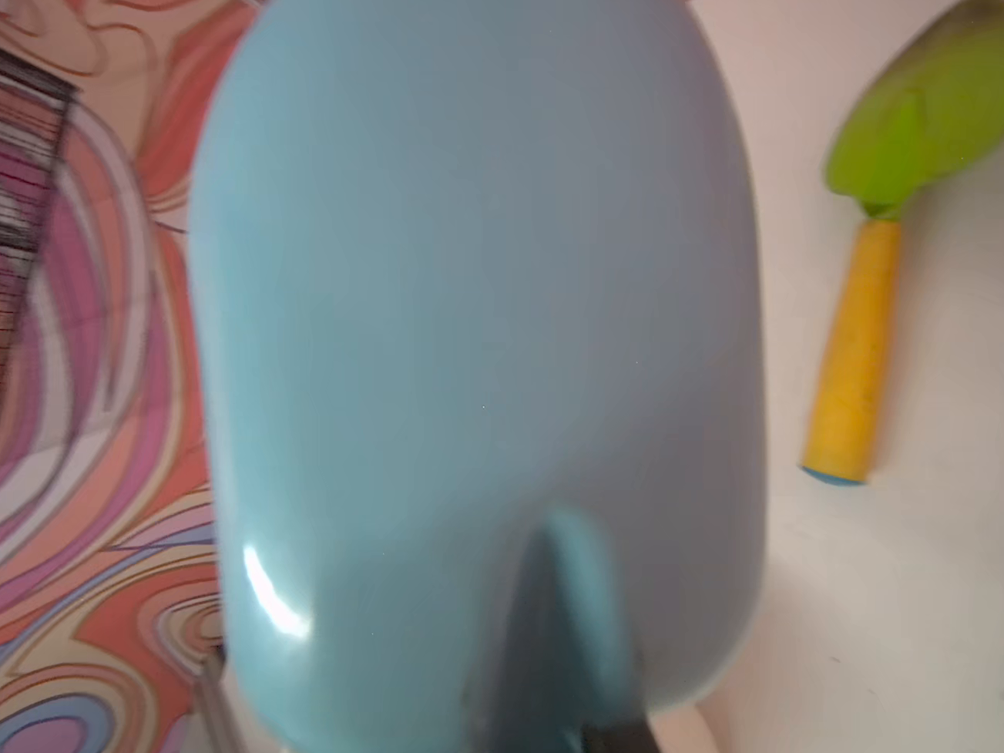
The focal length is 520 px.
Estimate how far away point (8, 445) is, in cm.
50.0
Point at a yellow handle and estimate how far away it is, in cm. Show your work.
Location: (851, 381)
Edges: (832, 481), (887, 221)
Apparent size = √((887 - 832)² + (481 - 221)²) = 266 px
True size ≈ 10.4 cm
Depth = focal length · true size / apparent size = 520 · 10.4 / 266 = 20.3 cm
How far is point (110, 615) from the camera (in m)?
0.589
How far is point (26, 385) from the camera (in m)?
0.499
